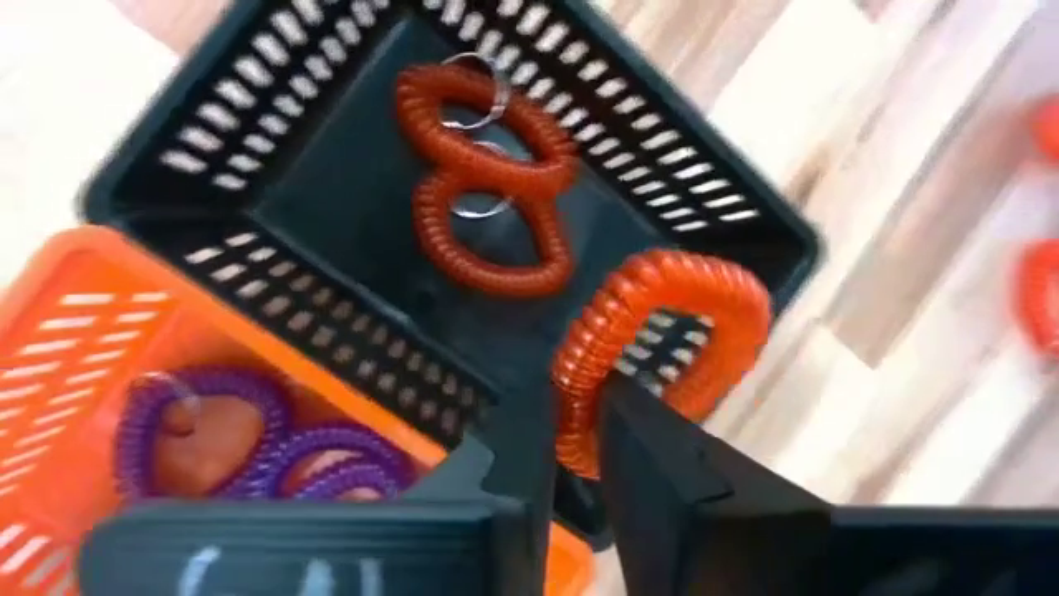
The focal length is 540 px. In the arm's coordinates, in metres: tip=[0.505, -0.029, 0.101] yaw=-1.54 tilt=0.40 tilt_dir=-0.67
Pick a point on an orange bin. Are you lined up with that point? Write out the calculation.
Orange bin: at (67, 358)
Spot straight below the gripper: (489, 339)
Gap right in the picture ≈ -0.124 m
Gap up in the picture ≈ 0.003 m
Picture right, in the arm's axes = (cos(yaw), sin(yaw)) = (cos(-1.54), sin(-1.54)) = (0.031, -1.000)
Picture up, in the arm's axes = (-sin(yaw), cos(yaw)) = (1.000, 0.031)
Move = gap right × picture right + gap up × picture up = -0.124 × (0.031, -1.000) + 0.003 × (1.000, 0.031) = (-0.001, 0.124) m
New position = tip + move = (0.505, -0.029) + (-0.001, 0.124) = (0.504, 0.095) m
Distance to move = √((-0.001)² + 0.124²) = 0.124 m
Lined up (within 0.02 m)? 0.124 ≥ 0.02, so no
